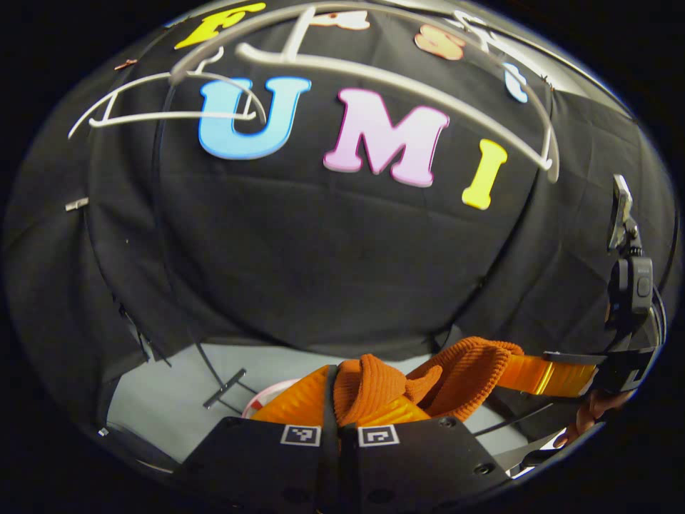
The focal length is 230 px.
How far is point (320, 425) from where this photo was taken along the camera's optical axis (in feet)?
0.23

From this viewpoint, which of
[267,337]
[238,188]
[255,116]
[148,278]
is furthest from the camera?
[267,337]

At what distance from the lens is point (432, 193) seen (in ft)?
2.08

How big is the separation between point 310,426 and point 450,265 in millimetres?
863

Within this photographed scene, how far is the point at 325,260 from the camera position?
719 mm

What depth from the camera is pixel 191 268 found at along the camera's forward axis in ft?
2.20

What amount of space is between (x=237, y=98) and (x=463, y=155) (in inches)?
26.80

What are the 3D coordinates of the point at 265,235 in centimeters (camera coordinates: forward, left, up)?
(64.6, 22.7, 7.1)

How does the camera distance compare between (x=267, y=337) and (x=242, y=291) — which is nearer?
(x=242, y=291)

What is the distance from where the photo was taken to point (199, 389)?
0.79 meters

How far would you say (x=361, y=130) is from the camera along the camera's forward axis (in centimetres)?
51.5

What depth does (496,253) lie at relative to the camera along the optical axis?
0.83 m

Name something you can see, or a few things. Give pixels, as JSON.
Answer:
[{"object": "orange ribbed jacket", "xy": [377, 383]}]

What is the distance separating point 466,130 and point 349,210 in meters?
0.48

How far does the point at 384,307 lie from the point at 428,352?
2.013ft

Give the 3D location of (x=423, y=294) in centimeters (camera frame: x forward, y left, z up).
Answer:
(88.0, -33.1, -17.3)

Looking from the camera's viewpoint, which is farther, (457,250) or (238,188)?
(457,250)

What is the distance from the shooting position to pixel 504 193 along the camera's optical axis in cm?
66.1
